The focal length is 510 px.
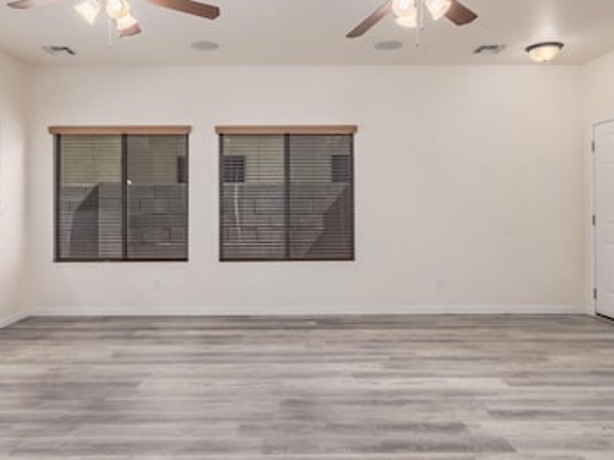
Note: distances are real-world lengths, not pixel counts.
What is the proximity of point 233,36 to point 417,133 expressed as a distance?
2303 mm

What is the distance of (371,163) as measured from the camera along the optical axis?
18.5ft

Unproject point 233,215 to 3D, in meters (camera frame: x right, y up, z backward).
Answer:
(-0.81, 0.17, -5.62)

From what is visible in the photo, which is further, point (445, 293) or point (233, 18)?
point (445, 293)

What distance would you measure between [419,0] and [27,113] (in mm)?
4415

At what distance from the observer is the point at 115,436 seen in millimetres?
2679

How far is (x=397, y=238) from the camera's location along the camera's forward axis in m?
5.68

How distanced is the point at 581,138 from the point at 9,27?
579 cm

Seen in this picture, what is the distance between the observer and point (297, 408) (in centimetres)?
307

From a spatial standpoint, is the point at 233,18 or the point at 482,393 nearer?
the point at 482,393

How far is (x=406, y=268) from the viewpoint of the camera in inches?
224

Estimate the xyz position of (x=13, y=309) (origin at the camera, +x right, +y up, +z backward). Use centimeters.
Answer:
(-305, -81, -528)

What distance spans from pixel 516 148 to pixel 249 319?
3.44 meters

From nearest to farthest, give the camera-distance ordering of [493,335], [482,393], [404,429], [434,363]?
[404,429], [482,393], [434,363], [493,335]

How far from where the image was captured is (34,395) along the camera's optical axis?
323 centimetres

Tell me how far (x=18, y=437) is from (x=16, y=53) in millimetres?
3919

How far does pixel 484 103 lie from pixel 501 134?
0.40 m

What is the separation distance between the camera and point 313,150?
5.63 m

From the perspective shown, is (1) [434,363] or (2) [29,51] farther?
(2) [29,51]

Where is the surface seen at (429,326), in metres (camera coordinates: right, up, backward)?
(1.19, -0.93, -5.12)

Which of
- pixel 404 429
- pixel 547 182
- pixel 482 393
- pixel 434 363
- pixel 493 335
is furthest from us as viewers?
pixel 547 182

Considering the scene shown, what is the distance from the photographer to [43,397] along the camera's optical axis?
3.20 meters

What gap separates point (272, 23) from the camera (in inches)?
164
